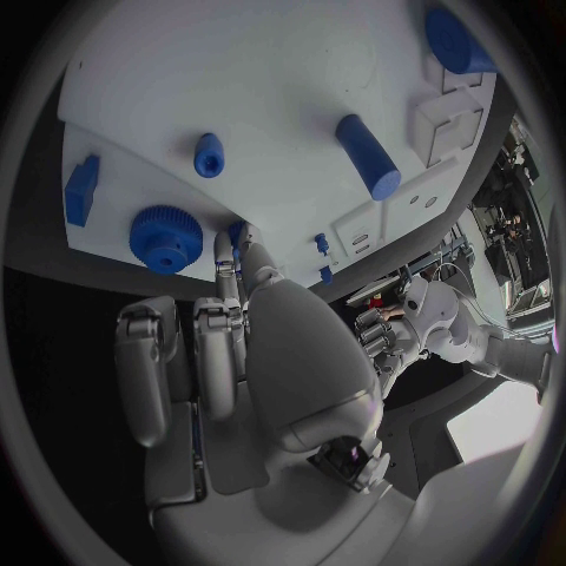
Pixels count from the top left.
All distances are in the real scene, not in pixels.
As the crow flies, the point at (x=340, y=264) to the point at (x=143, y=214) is 28 cm.
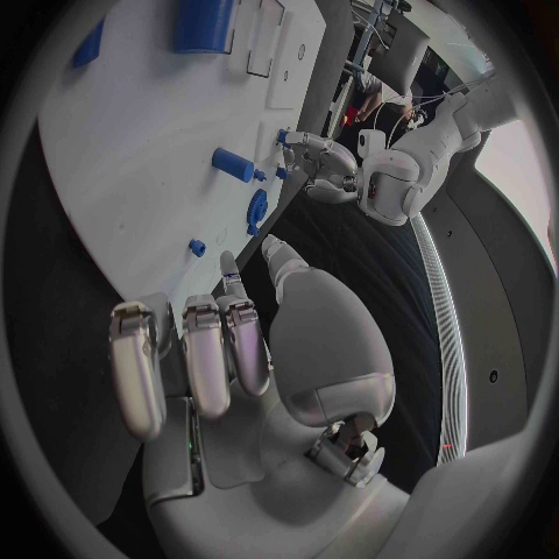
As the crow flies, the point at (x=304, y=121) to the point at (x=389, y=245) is 148 cm.
